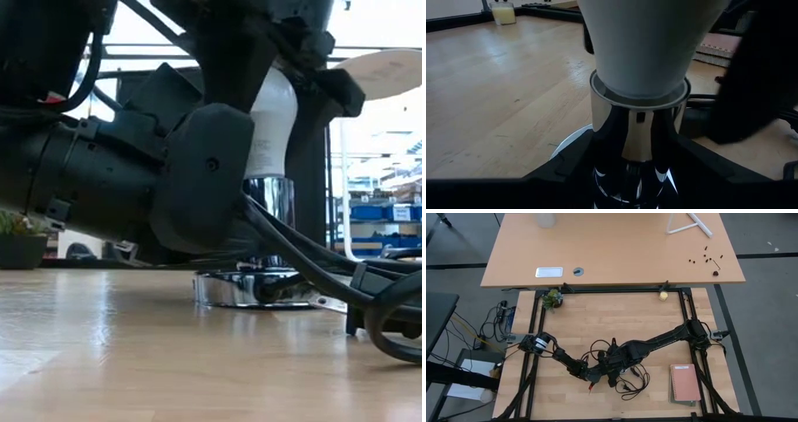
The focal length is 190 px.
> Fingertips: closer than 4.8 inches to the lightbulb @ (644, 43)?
yes
